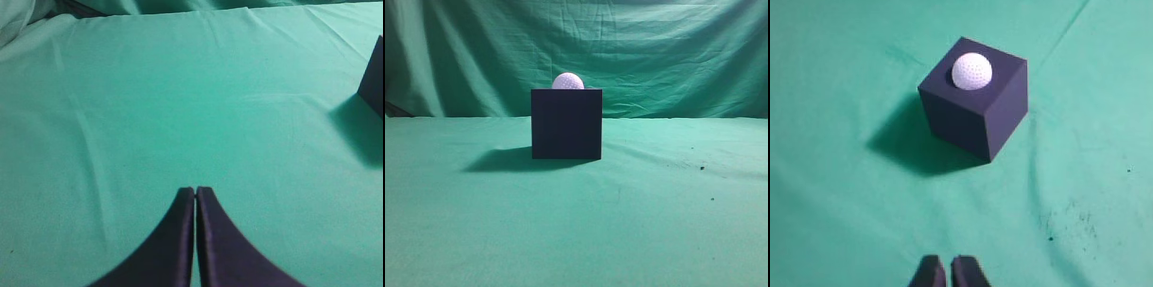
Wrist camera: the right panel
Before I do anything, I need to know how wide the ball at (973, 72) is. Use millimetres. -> 39 millimetres.
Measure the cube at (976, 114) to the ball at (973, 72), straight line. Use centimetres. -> 4.3 centimetres.
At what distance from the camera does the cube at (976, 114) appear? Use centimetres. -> 43.9 centimetres.
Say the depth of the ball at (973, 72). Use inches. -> 17.7 inches.
